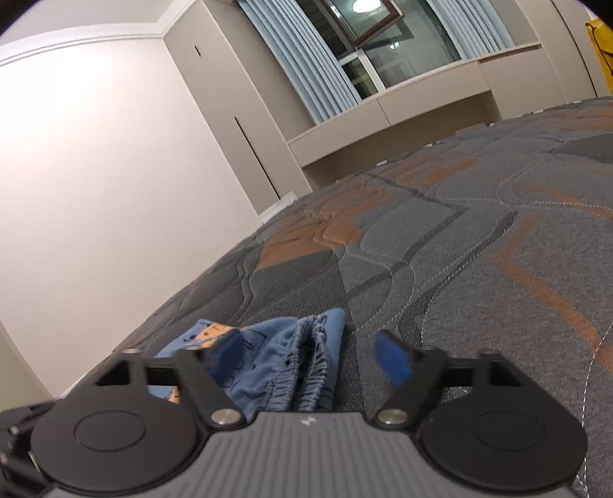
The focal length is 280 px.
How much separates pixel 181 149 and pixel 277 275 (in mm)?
1847

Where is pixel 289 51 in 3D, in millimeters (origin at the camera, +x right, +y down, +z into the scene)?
(-160, -1839, 1913)

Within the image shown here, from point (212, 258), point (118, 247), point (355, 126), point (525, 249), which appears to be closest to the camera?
point (525, 249)

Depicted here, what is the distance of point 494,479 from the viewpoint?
3.6cm

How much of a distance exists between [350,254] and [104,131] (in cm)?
190.9

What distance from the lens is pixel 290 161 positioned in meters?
1.950

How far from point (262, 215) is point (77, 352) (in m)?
1.263

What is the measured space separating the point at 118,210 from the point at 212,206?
72.9 centimetres

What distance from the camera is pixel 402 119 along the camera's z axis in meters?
1.494

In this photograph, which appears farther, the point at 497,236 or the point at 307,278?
the point at 307,278

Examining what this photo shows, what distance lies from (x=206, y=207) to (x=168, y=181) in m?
0.352

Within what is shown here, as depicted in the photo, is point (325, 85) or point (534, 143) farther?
point (325, 85)

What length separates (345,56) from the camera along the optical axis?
6.370 feet

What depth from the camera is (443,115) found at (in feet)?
5.463

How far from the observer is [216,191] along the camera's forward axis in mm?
2046

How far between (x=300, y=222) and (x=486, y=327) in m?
0.715

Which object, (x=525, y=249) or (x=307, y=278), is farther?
(x=307, y=278)

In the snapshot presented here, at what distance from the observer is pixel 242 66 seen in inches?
66.72

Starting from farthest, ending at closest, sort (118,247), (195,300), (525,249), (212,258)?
(212,258)
(118,247)
(195,300)
(525,249)

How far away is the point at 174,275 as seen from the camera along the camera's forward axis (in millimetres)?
1668

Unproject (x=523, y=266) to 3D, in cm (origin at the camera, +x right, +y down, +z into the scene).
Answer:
(18.3, -0.1, 19.2)

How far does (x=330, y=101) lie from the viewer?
2.033m

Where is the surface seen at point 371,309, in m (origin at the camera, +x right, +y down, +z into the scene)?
(0.060, 0.040, 0.266)
